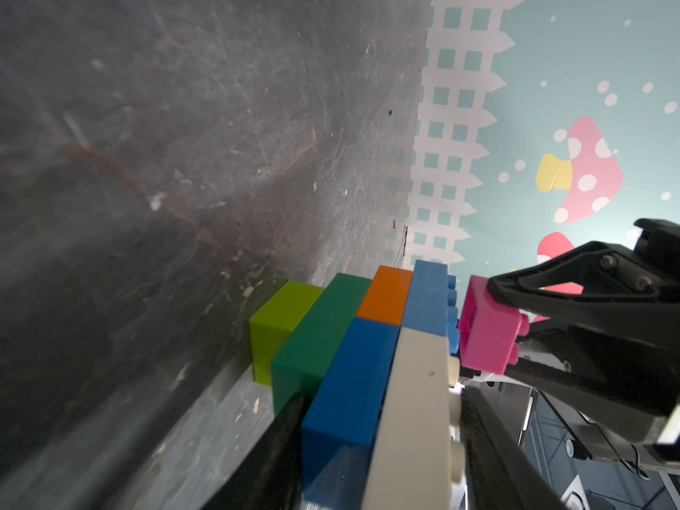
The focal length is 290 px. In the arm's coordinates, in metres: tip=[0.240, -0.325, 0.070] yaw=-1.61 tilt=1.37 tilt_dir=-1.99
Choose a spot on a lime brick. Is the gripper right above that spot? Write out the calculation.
Lime brick: at (276, 319)
Where the gripper would land: (227, 370)
Error right in the picture ≈ 0.020 m
Error up in the picture ≈ 0.002 m
Picture right, in the arm's axes = (cos(yaw), sin(yaw)) = (cos(-1.61), sin(-1.61)) = (-0.039, -0.999)
Picture up, in the arm's axes = (-sin(yaw), cos(yaw)) = (0.999, -0.039)
Move = error right * picture right + error up * picture up = 0.020 * (-0.039, -0.999) + 0.002 * (0.999, -0.039) = (0.001, -0.020) m
New position = tip + move = (0.240, -0.325) + (0.001, -0.020) = (0.241, -0.345) m
Length of the move = sqrt(0.001^2 + (-0.020)^2) = 0.02002 m
Lined up (within 0.02 m)? 0.02002 >= 0.02, so no
